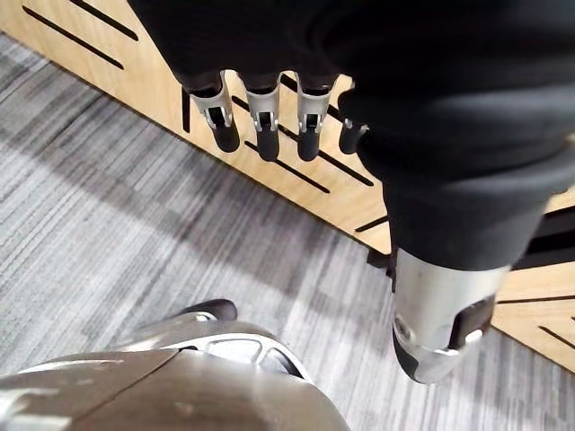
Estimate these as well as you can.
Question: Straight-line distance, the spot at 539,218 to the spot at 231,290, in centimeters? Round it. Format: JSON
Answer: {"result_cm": 53}

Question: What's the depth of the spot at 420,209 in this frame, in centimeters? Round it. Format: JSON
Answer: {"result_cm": 6}

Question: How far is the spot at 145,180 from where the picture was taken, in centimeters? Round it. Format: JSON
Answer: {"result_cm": 55}

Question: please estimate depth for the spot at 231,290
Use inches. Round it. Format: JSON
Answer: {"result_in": 21}

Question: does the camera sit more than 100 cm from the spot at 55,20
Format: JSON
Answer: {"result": false}

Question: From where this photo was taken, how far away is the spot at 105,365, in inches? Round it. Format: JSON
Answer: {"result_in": 5}

